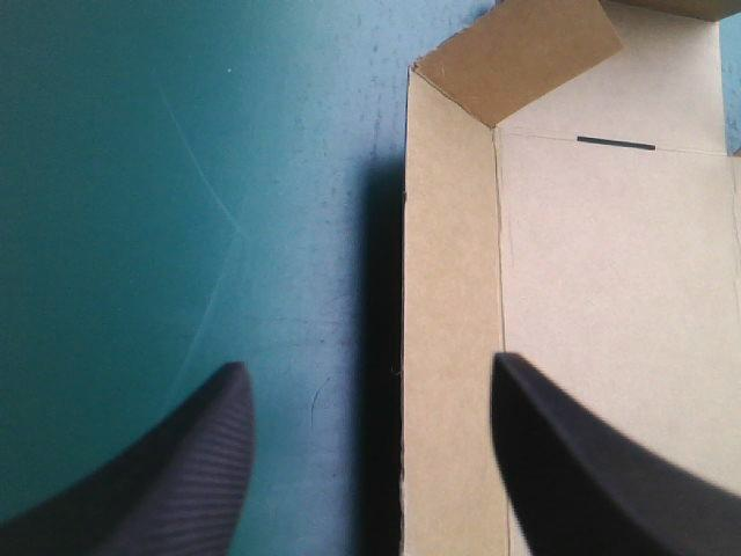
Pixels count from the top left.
| range to the box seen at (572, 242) from gripper tips | 28 centimetres |
